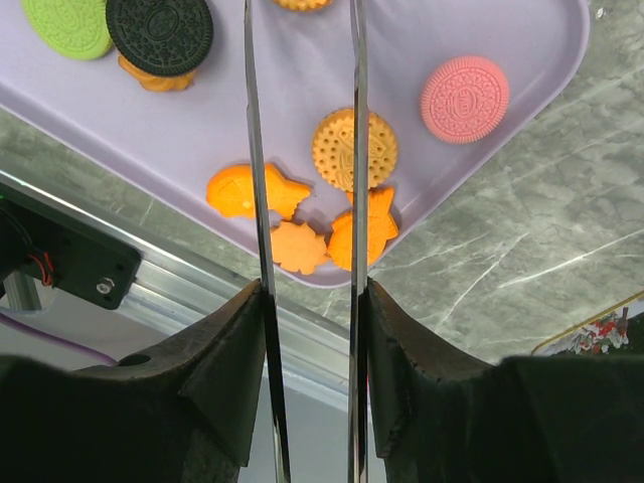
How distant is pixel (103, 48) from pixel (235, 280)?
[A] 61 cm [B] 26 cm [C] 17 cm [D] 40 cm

[C] 17 cm

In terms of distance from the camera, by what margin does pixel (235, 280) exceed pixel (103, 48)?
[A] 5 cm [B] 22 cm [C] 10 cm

[C] 10 cm

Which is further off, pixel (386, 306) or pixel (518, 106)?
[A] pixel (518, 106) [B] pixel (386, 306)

[A] pixel (518, 106)

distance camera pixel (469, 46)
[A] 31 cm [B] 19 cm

[B] 19 cm

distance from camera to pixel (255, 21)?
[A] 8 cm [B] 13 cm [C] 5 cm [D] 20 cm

[D] 20 cm

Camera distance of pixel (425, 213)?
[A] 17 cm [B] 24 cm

[B] 24 cm

